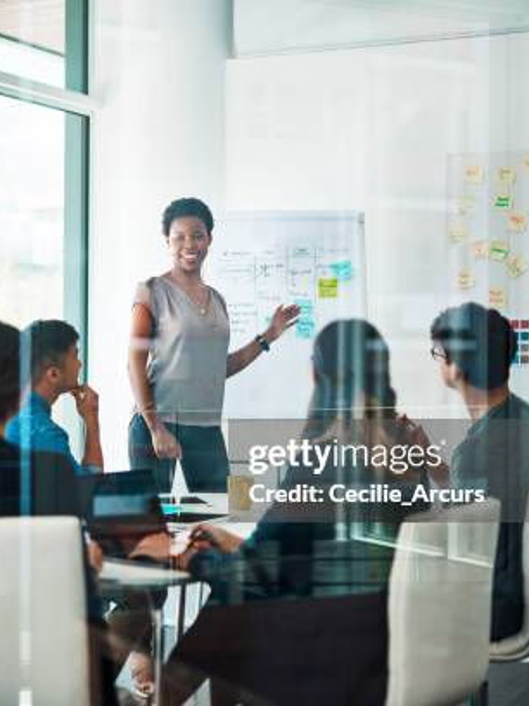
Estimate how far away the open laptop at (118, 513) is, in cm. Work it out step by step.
Edge pixels: (123, 471), (123, 557)
Physical size ≈ 21.0 cm
Size in pixels = 557 - 471 = 86 px
Focal length ≈ 1220 px
Depth = focal length × physical size / size in pixels = 1220 × 21.0 / 86 = 297.9 cm
